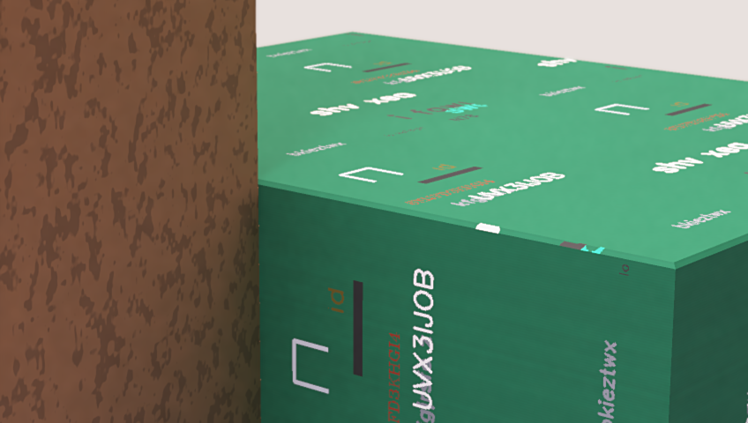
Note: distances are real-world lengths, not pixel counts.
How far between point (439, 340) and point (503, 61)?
0.557ft

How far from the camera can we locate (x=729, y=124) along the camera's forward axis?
38.8 cm

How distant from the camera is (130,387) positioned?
290 mm

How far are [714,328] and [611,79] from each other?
0.521 ft

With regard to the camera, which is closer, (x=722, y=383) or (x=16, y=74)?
(x=16, y=74)

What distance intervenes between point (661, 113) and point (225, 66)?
124mm

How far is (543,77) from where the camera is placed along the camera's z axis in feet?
1.465

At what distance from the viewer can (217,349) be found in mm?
323

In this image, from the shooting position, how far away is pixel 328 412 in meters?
0.334

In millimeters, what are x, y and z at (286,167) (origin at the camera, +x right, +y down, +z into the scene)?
(-17, -8, 345)

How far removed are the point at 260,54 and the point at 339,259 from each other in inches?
6.46

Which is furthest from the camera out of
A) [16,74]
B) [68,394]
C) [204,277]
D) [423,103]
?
[423,103]

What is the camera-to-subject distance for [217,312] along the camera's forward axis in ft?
1.054

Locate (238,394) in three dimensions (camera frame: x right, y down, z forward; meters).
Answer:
(-0.025, 0.034, 0.334)

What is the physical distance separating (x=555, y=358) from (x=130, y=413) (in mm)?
70

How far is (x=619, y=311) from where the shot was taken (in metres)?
0.288

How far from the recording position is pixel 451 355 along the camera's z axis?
31.2 cm

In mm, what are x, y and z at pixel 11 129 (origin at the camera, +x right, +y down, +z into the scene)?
(-50, -11, 247)

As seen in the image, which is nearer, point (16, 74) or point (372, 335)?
point (16, 74)

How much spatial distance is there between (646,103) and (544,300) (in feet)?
0.414

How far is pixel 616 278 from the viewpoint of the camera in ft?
0.943

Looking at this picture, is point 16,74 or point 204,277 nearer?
point 16,74

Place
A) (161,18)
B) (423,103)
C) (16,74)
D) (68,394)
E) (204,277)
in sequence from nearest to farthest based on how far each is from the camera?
(16,74) < (68,394) < (161,18) < (204,277) < (423,103)
